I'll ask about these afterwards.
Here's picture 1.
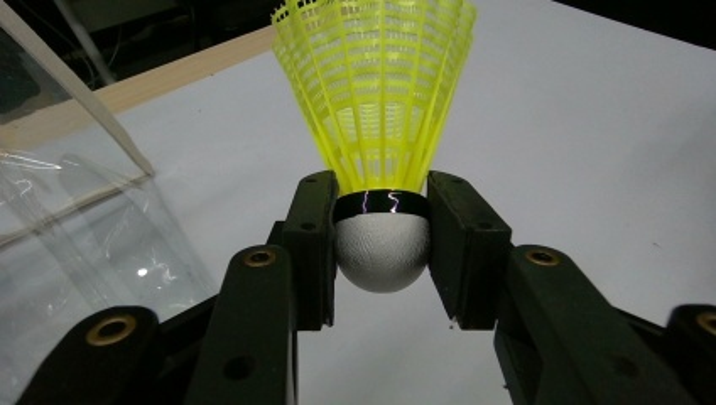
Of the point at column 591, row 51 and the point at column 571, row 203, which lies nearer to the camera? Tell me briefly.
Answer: Going with the point at column 571, row 203.
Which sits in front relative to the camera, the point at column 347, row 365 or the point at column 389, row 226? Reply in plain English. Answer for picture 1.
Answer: The point at column 389, row 226, by the look of it.
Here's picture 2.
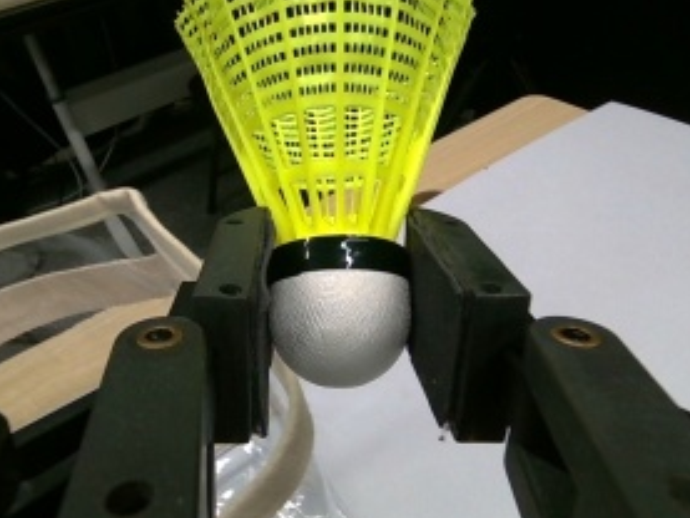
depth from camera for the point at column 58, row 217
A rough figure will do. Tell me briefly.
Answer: Roughly 8 inches.
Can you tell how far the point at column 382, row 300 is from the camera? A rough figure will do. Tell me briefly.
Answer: About 4 inches from the camera.
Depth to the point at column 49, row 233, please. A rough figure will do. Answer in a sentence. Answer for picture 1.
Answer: The point at column 49, row 233 sits about 10 inches away.
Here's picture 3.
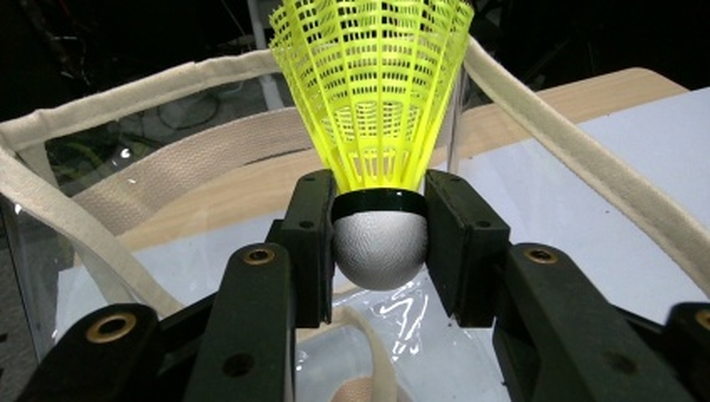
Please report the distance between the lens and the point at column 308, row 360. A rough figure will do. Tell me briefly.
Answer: About 10 inches from the camera.
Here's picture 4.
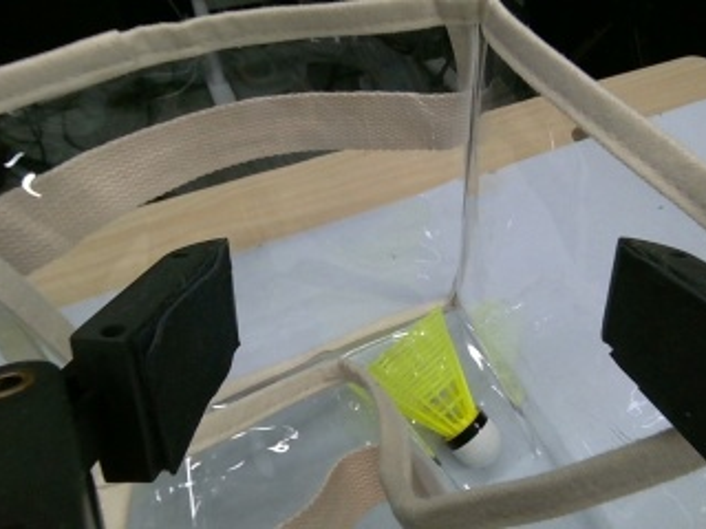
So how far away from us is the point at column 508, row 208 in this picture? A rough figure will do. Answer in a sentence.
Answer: Its depth is about 15 inches.
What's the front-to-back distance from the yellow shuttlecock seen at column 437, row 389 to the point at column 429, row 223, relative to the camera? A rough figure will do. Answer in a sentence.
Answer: It's 4 inches deeper.
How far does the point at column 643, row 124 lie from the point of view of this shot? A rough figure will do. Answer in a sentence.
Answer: The depth is 4 inches.
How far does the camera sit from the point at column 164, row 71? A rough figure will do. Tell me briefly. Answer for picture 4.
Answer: About 7 inches from the camera.
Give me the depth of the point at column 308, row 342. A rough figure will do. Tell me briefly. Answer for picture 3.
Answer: Depth: 10 inches.
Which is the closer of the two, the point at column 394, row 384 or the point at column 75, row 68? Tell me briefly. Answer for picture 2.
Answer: The point at column 394, row 384.
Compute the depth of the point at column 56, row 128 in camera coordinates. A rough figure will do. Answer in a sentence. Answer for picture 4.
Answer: The camera is 7 inches from the point at column 56, row 128.
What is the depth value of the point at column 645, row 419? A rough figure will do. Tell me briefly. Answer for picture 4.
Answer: 10 inches, roughly.
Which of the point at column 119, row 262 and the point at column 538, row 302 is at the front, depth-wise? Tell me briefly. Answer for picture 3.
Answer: The point at column 538, row 302, I think.
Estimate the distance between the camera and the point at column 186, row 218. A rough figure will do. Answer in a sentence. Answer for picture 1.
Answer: That's 10 inches.
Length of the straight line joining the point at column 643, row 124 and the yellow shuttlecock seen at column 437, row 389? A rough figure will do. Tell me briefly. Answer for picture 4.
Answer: roughly 7 inches
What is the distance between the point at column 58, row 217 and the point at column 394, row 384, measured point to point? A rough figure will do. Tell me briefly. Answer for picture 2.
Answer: Just about 9 inches.
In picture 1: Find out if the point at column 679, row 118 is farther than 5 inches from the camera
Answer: yes
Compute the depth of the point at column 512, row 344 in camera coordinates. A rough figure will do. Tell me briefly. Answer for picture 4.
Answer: 12 inches from the camera.
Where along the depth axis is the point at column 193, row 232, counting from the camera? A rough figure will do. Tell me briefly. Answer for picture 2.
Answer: 60 inches.
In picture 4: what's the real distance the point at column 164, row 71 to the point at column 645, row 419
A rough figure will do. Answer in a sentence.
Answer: It's about 12 inches.
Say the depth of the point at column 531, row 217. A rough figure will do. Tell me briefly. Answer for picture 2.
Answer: 19 inches or so.
